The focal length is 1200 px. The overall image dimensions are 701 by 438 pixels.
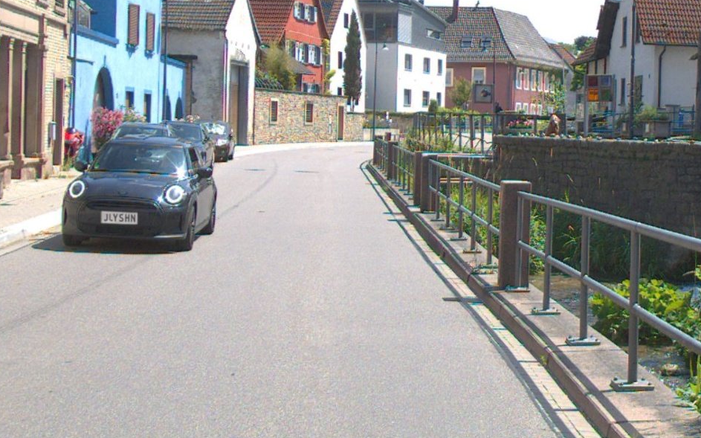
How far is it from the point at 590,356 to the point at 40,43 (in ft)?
81.6

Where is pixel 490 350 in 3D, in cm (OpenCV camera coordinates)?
(109, 98, 938)

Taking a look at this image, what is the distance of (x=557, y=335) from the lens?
9.61 meters

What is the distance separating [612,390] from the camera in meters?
7.40

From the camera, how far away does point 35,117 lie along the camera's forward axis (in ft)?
103

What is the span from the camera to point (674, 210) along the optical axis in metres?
19.2

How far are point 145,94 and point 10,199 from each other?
24853 mm

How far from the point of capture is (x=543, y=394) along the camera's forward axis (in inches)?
301

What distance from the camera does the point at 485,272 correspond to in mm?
14339

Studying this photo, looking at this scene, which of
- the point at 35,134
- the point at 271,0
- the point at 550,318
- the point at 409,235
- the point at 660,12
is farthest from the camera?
the point at 271,0

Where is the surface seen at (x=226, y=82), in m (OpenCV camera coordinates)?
(-6.04, -6.42, 60.05)

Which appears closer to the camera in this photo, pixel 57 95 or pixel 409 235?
pixel 409 235

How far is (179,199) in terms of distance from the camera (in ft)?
55.3

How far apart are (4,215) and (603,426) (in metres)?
15.8

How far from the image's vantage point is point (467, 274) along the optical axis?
14775 mm

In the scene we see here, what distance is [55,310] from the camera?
11249 mm

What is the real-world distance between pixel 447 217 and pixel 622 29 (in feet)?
116

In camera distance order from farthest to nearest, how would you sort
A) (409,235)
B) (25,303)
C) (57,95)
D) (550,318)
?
1. (57,95)
2. (409,235)
3. (25,303)
4. (550,318)

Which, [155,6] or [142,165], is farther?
[155,6]

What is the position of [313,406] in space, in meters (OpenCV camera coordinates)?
(-0.21, 1.07, 7.37)

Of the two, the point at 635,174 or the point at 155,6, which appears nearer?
the point at 635,174

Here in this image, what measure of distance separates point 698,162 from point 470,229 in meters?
3.88

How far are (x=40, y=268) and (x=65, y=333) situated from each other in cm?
450
